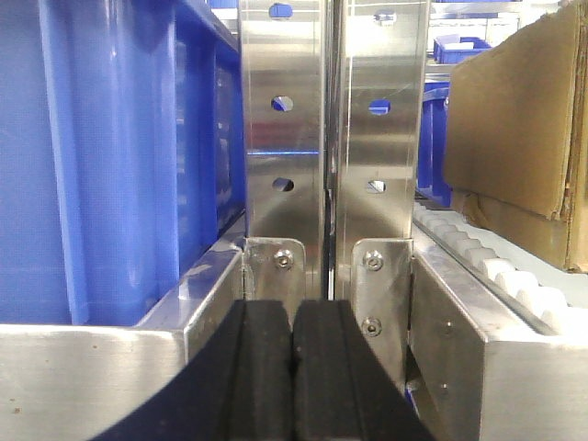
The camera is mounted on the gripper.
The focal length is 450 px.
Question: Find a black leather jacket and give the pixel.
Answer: The camera can't see the black leather jacket from here.

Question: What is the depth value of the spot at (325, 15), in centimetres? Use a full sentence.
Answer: Seen from the camera, the spot at (325, 15) lies at a depth of 24.9cm.

